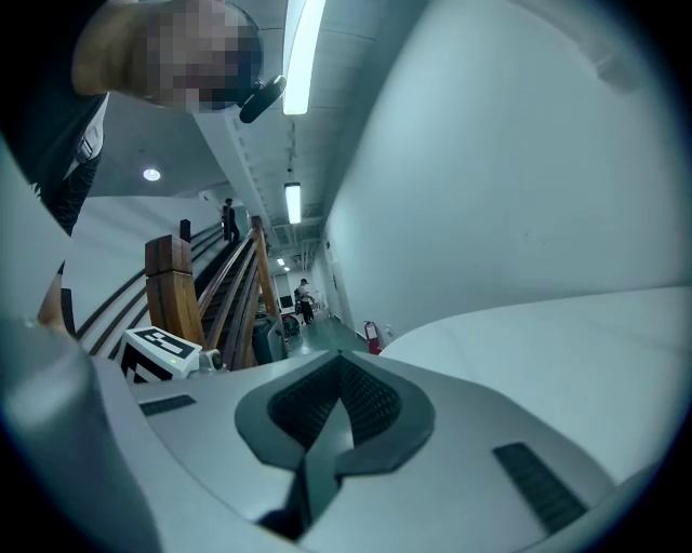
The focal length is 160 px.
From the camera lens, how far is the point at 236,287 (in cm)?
116.2

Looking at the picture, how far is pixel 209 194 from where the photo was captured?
13.731 ft

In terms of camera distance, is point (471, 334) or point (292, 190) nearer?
point (471, 334)

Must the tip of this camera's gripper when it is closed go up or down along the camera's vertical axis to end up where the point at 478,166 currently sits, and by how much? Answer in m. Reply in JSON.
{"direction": "up", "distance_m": 0.469}

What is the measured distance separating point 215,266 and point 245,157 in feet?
7.960

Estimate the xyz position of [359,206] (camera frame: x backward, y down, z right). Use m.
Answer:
(-1.579, -0.683, 0.130)

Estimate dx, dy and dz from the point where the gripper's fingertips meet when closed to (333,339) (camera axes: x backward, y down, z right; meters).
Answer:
(-2.630, 1.093, -0.222)

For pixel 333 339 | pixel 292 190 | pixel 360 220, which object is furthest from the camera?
pixel 333 339

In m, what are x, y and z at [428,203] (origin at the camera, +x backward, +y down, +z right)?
(-0.776, -0.376, 0.435)

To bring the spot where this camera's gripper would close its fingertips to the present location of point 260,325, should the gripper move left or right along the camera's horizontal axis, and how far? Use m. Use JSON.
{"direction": "left", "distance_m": 0.967}

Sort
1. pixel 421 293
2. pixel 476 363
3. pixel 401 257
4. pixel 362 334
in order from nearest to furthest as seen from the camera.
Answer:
pixel 476 363
pixel 421 293
pixel 401 257
pixel 362 334

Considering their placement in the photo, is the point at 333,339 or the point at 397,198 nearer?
the point at 397,198

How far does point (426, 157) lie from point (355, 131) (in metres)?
0.984

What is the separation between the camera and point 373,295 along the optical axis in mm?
1731

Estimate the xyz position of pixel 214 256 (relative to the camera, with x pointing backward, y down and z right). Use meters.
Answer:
(-3.195, -0.415, -3.075)

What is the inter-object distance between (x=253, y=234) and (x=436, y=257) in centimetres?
243.4

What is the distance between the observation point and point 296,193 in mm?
2031

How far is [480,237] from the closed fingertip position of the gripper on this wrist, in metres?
0.736

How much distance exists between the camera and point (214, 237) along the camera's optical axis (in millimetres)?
3393

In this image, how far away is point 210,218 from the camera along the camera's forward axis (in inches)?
133.90

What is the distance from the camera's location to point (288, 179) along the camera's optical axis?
83.43 inches

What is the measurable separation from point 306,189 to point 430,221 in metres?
2.313

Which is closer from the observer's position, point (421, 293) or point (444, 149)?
point (444, 149)

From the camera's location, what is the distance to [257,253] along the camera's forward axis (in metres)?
2.333

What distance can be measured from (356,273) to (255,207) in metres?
1.864

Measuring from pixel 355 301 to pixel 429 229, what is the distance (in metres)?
1.741

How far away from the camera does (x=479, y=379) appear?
0.674ft
